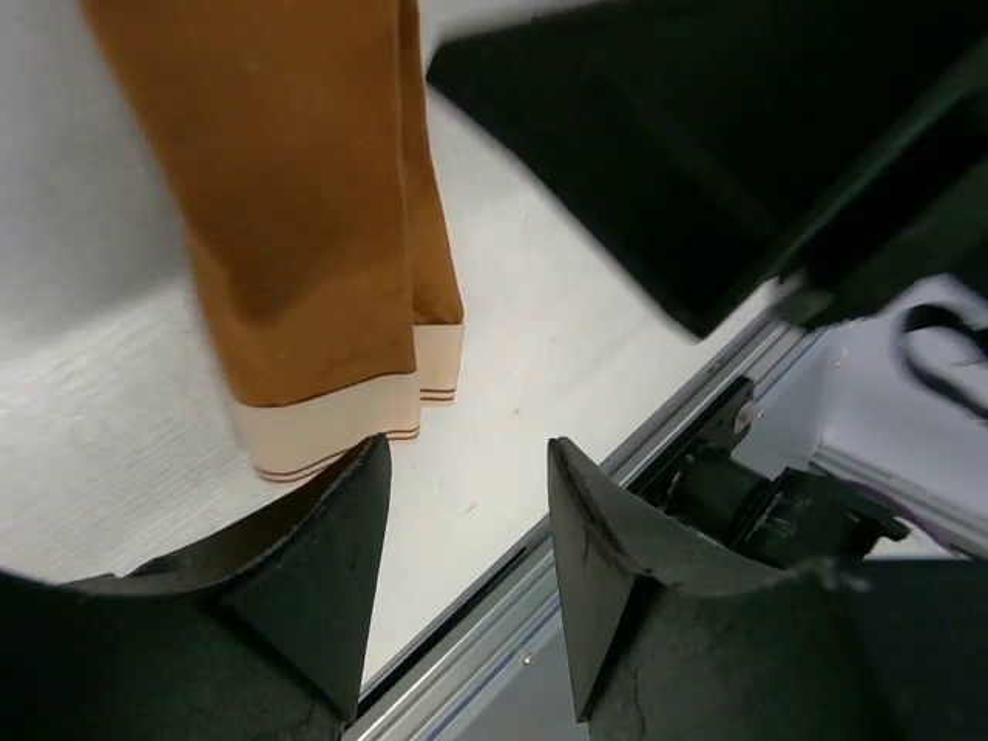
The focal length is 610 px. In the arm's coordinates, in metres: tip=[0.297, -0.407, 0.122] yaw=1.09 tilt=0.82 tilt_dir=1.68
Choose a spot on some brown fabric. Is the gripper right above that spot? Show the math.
Brown fabric: pixel (280, 108)
Spot straight below the gripper: (318, 345)
Gap right in the picture ≈ -0.002 m
Gap up in the picture ≈ 0.073 m
Picture right, in the arm's axes = (cos(yaw), sin(yaw)) = (cos(1.09), sin(1.09)) = (0.462, 0.887)
Picture up, in the arm's axes = (-sin(yaw), cos(yaw)) = (-0.887, 0.462)
Move = gap right * picture right + gap up * picture up = -0.002 * (0.462, 0.887) + 0.073 * (-0.887, 0.462) = (-0.066, 0.032) m
New position = tip + move = (0.297, -0.407) + (-0.066, 0.032) = (0.231, -0.375) m
Length of the move = sqrt((-0.066)^2 + 0.032^2) = 0.073 m
Lined up (within 0.02 m)? 0.073 >= 0.02, so no
